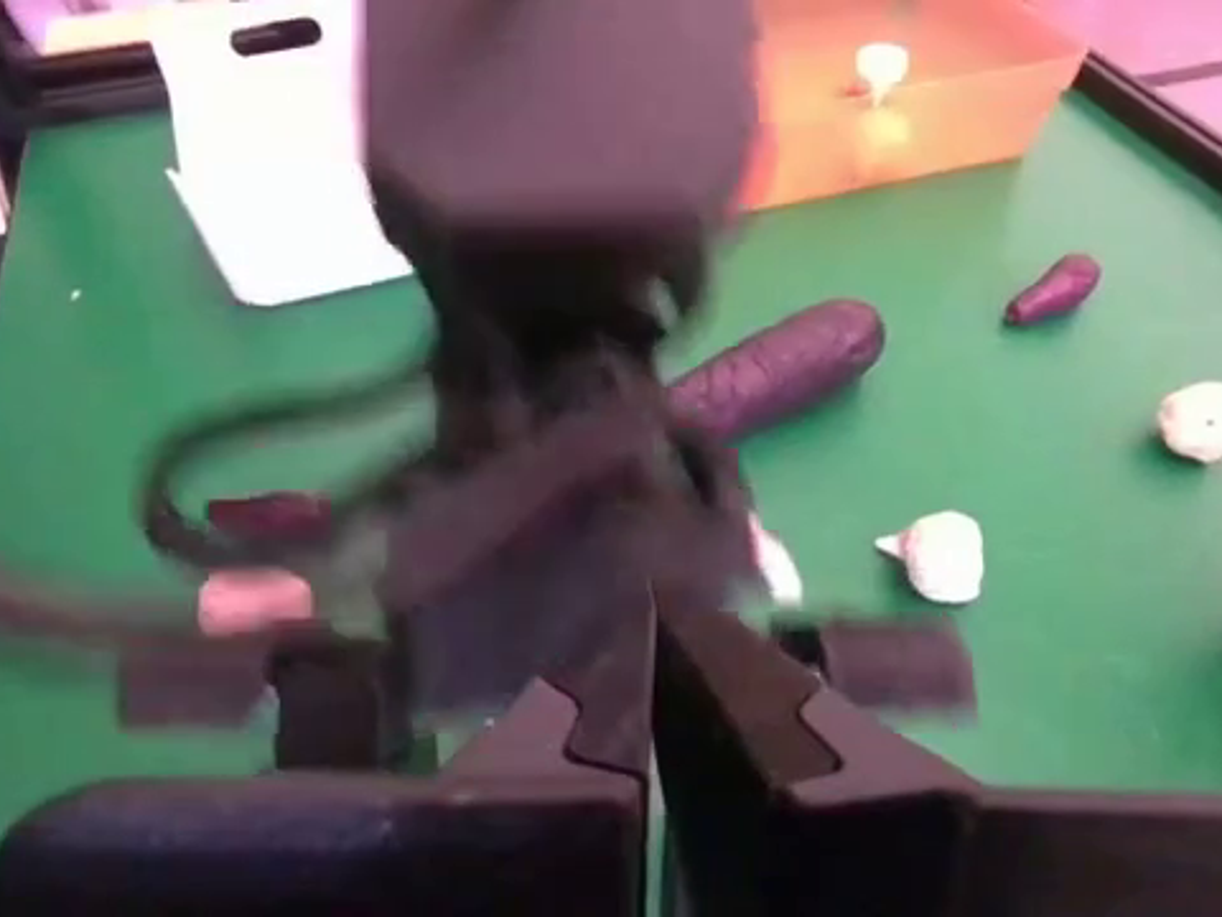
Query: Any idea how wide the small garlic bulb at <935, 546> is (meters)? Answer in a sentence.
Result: Measured across, the small garlic bulb at <935, 546> comes to 0.031 m.
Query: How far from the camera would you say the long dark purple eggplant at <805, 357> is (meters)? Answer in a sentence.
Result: Seen from the camera, the long dark purple eggplant at <805, 357> lies at a depth of 0.370 m.
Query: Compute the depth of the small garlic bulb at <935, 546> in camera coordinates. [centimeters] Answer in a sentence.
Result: The camera is separated from the small garlic bulb at <935, 546> by 32.0 cm.
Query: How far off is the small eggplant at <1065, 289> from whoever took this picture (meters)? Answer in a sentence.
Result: The small eggplant at <1065, 289> is at a depth of 0.423 m.
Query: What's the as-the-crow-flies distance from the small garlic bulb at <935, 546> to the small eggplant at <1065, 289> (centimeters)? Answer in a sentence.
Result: The distance from the small garlic bulb at <935, 546> to the small eggplant at <1065, 289> is 19.5 cm.
